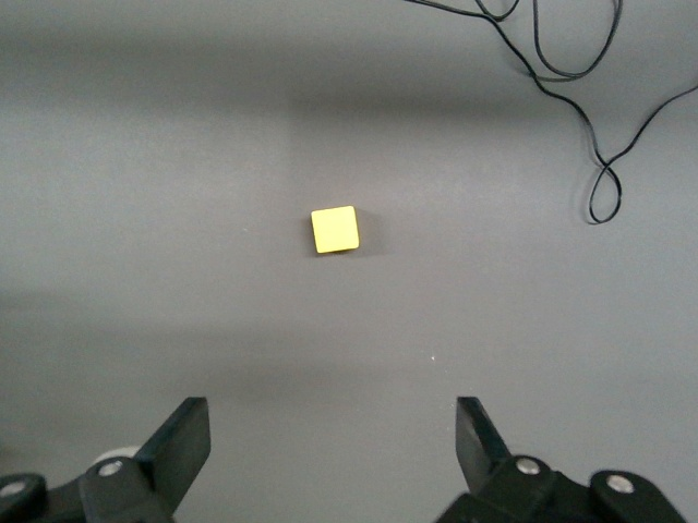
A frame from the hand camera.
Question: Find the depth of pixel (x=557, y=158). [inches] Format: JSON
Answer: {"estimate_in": 20.9}

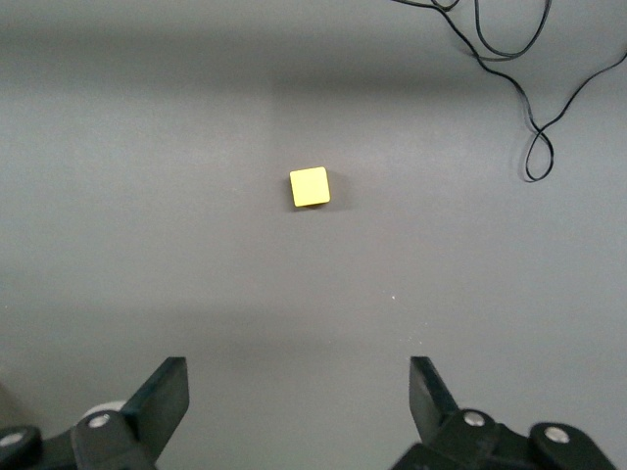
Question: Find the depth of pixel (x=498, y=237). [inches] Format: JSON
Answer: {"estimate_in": 22.8}

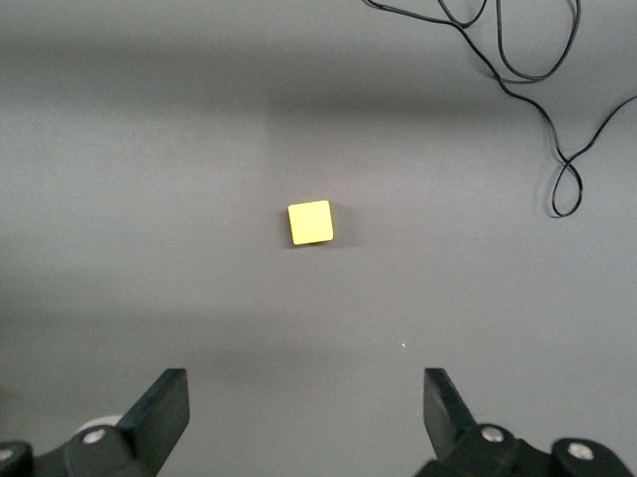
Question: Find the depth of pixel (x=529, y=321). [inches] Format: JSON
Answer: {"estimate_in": 21.6}

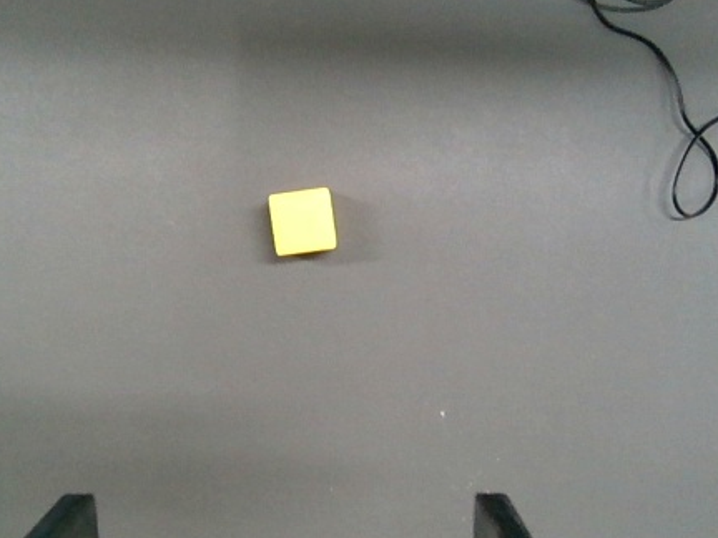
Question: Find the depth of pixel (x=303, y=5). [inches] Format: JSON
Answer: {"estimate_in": 22.1}

